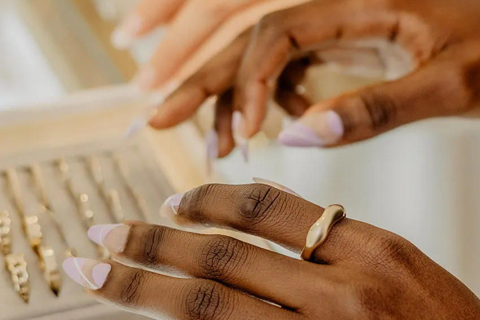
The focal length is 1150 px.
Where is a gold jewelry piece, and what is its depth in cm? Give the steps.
Location: (33, 234)
Edges: (7, 169), (58, 295)
Size in pixels = √((58 − 7)² + (295 − 169)²) = 136 px
Real size ≈ 5.2 cm
Depth = focal length × real size / size in pixels = 1150 × 5.2 / 136 = 44.0 cm
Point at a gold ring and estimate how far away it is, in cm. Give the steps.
Location: (321, 229)
Edges: (301, 258), (340, 204)
Size in pixels = √((340 − 301)² + (258 − 204)²) = 67 px
Real size ≈ 2.1 cm
Depth = focal length × real size / size in pixels = 1150 × 2.1 / 67 = 36.0 cm
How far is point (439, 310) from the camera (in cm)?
36.2
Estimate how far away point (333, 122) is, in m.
0.47
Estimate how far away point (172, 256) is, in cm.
37.0
